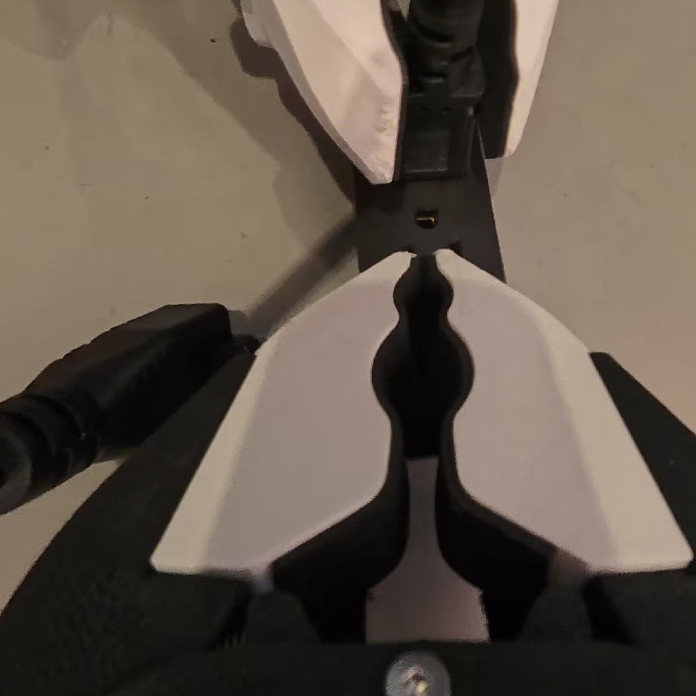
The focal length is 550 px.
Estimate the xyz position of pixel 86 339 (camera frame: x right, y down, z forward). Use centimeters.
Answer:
(-6.9, -0.4, 16.6)

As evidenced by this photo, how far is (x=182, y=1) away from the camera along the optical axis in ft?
0.634

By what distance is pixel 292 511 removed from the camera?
75mm

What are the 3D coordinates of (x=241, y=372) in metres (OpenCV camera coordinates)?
(-0.016, 0.003, 0.098)

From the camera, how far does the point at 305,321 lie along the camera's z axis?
0.108m

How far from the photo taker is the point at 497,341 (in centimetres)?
9.8

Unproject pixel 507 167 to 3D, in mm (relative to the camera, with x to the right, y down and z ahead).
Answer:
(56, -62, 176)

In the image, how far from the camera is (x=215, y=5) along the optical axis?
19.3cm

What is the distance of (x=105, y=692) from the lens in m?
0.061

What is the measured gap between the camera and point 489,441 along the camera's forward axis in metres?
0.080

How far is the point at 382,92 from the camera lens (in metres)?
0.106

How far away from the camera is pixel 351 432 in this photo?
85mm
